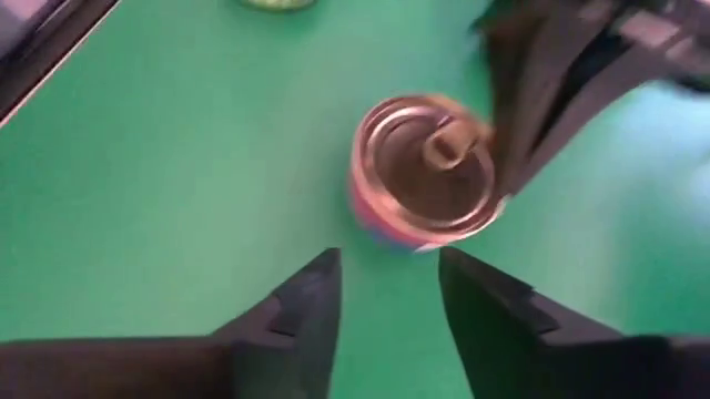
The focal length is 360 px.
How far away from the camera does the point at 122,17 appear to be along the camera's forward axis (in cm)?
23.4

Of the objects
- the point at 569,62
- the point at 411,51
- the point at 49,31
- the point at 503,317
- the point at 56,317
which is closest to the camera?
the point at 503,317

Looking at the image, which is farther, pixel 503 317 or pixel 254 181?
pixel 254 181

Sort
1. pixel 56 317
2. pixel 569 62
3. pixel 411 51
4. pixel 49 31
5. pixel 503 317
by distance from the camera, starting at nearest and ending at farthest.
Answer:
pixel 503 317 → pixel 569 62 → pixel 56 317 → pixel 49 31 → pixel 411 51

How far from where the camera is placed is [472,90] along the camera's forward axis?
0.279 m

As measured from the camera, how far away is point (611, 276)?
243 millimetres

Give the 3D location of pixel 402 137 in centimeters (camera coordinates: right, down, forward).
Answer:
(1.9, -2.9, 16.9)

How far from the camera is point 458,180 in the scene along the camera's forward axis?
16.5 centimetres

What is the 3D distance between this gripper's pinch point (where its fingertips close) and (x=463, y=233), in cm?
5.8

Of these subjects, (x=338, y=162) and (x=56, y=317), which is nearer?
(x=56, y=317)

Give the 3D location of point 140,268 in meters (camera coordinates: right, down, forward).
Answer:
(-0.112, 0.035, 0.179)

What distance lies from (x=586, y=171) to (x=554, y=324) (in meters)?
0.259

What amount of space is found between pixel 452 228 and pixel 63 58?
0.805 ft

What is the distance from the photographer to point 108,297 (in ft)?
0.562

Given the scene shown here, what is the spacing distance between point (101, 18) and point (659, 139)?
43.9cm

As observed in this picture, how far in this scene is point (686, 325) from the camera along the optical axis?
24.1 cm

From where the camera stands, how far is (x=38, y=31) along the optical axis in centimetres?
21.5

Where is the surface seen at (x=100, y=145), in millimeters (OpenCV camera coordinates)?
(-146, -30, 198)

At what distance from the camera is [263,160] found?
0.712 feet

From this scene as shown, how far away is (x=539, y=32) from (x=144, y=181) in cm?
20.2

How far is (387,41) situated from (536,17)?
0.167 m

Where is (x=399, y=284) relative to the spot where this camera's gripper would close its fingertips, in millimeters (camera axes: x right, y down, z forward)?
(11, 30, 98)

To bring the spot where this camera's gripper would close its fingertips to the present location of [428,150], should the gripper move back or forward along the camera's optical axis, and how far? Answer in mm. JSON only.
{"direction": "forward", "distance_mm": 58}

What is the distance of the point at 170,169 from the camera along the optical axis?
0.662 ft

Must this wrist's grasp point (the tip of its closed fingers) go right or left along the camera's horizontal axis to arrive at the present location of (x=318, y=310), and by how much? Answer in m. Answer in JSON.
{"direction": "left", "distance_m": 0.019}

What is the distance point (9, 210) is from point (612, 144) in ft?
1.317

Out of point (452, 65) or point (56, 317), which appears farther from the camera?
point (452, 65)
